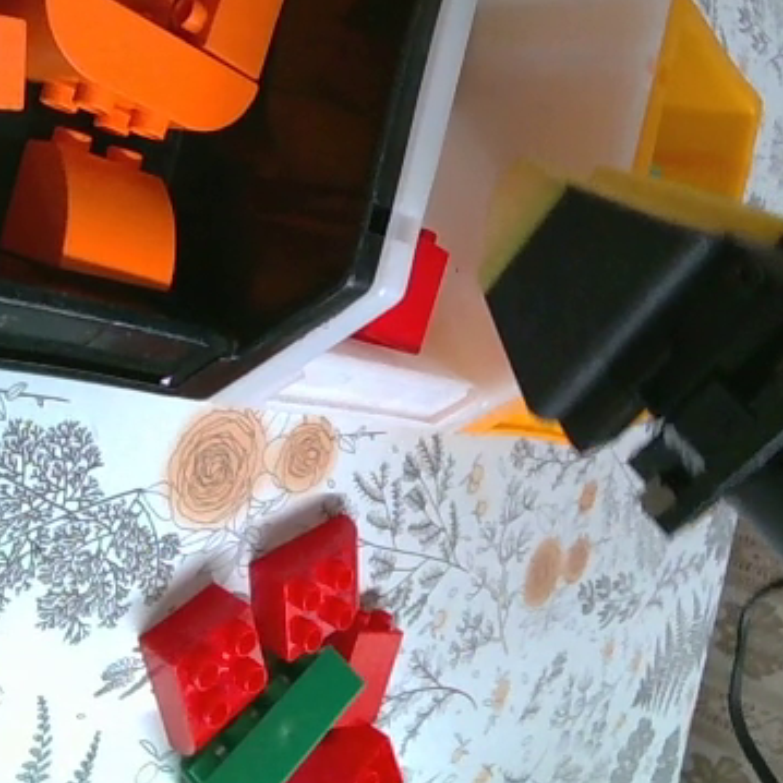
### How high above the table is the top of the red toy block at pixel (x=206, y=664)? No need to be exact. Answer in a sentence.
It reaches 2 cm.

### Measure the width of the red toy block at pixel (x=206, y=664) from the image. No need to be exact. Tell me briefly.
4 cm or so.

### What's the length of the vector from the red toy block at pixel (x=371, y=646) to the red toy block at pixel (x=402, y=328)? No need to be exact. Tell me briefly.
About 14 cm.

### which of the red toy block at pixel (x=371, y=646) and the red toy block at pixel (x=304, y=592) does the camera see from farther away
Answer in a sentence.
The red toy block at pixel (x=371, y=646) lies farther out.

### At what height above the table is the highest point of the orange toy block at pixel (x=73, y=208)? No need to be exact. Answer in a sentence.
Its top is 3 cm up.

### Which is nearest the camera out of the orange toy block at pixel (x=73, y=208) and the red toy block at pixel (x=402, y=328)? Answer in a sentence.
The orange toy block is in front.

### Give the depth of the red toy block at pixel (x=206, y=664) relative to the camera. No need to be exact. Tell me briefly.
26 cm or so.

